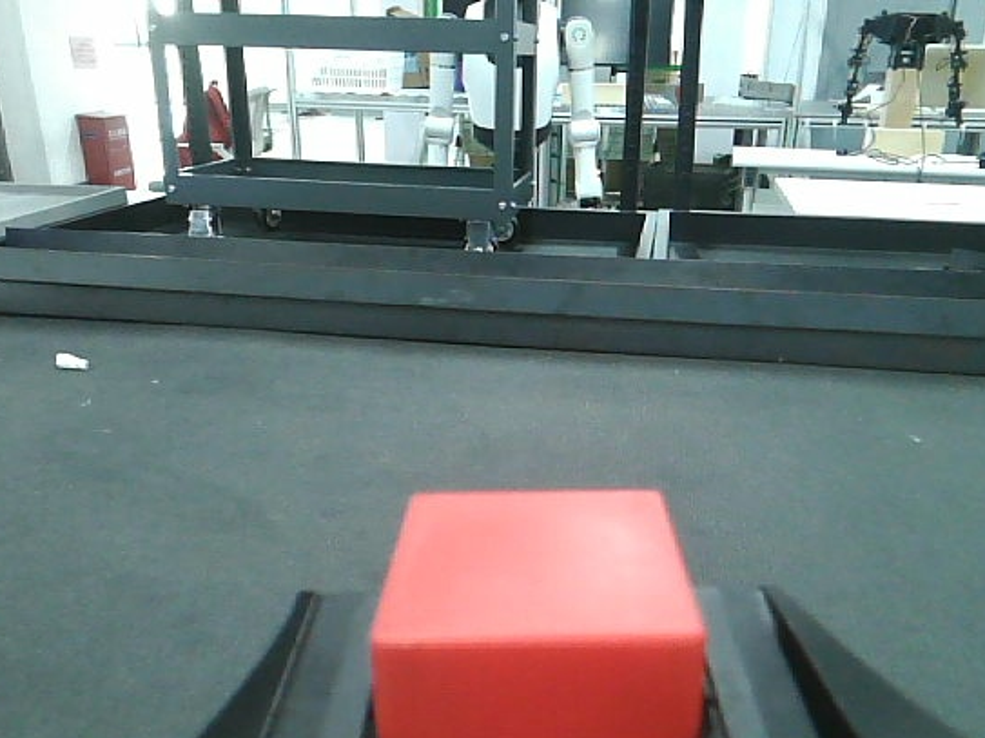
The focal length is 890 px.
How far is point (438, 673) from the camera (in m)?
0.092
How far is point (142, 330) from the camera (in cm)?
101.9
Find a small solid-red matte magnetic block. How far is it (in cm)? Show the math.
Location: (537, 680)
Edges: (372, 679), (706, 679)
Apparent size = 706 − 372 = 334 px
True size ≈ 3.6 cm
Distance from the camera = focal length × true size ÷ apparent size = 890 × 3.6 ÷ 334 = 9.6 cm
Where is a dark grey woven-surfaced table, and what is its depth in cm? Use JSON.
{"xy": [889, 470], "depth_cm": 72.0}
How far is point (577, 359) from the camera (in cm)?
95.3
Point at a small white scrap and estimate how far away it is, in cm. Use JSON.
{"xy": [71, 363], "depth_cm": 91.1}
